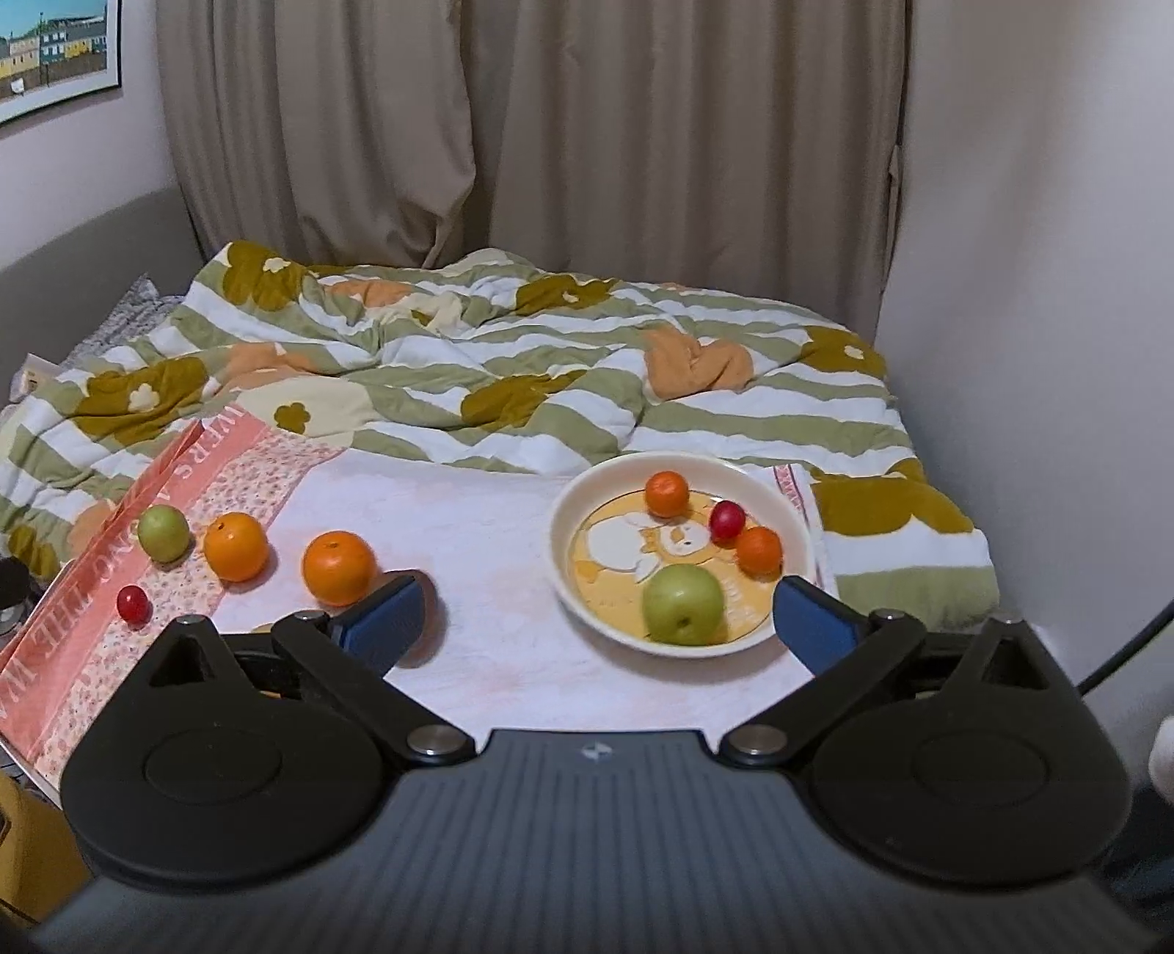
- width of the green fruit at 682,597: 5.2 cm
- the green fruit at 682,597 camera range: 32.7 cm
